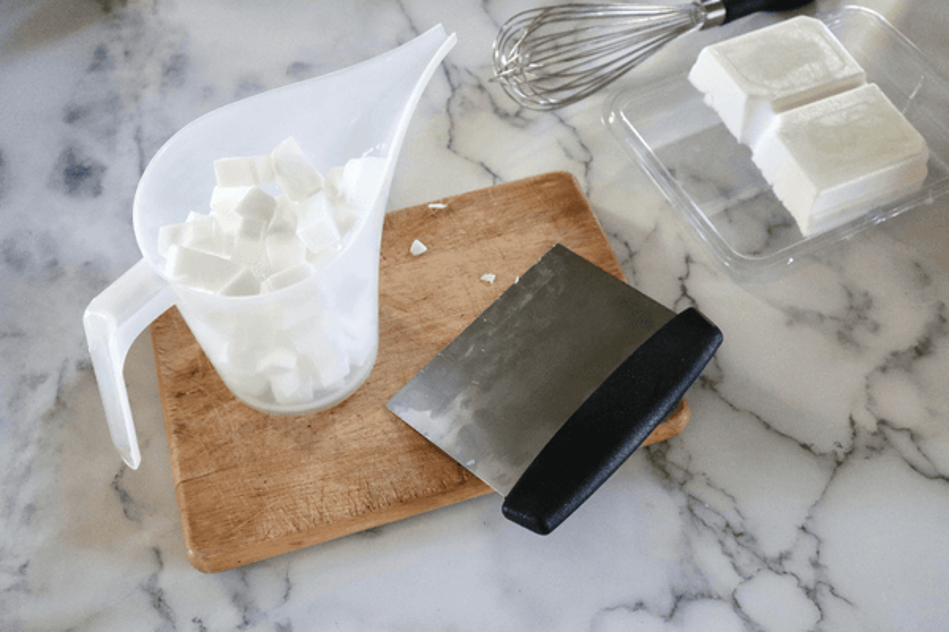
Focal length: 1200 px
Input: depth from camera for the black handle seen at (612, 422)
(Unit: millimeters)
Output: I'd say 574 mm.
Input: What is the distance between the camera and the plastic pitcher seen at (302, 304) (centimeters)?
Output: The plastic pitcher seen at (302, 304) sits about 55.8 cm away.
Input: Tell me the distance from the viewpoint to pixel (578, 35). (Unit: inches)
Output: Roughly 32.4 in from the viewpoint.
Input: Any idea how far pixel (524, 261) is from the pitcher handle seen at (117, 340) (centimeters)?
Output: ~23.6 cm
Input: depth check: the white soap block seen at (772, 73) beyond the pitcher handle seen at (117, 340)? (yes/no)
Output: yes
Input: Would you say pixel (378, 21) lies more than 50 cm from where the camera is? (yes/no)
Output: yes
